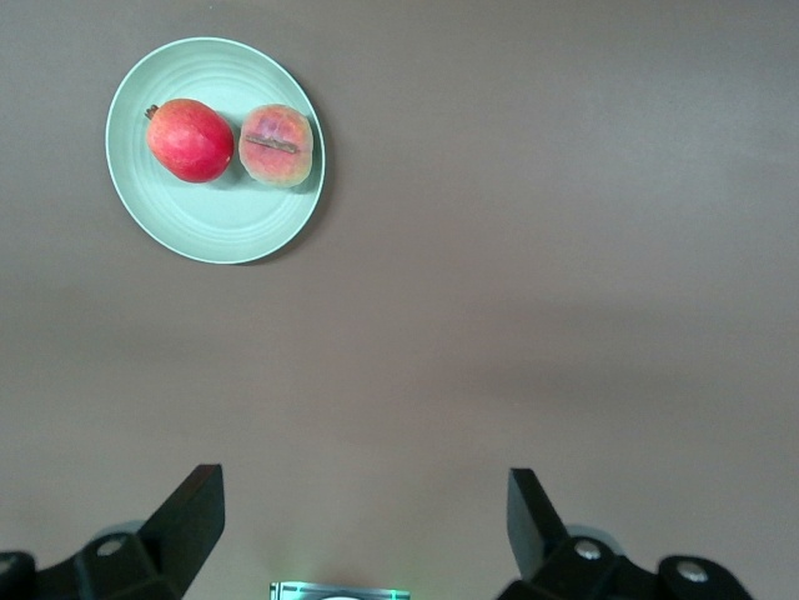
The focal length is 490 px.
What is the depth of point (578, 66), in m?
0.506
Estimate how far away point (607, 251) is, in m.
0.556
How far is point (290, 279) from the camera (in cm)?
55.9
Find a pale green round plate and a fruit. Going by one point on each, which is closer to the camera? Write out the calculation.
Pale green round plate: at (229, 219), depth ≈ 53.8 cm
Fruit: at (190, 138), depth ≈ 45.2 cm
Comparison: 45.2 < 53.8
Closer to the camera: fruit
